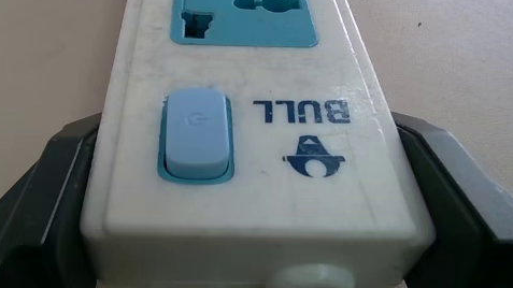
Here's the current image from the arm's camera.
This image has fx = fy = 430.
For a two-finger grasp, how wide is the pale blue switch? 1.1 cm
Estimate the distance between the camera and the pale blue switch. 7.5 cm
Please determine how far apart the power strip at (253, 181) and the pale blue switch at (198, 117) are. 1.5 cm
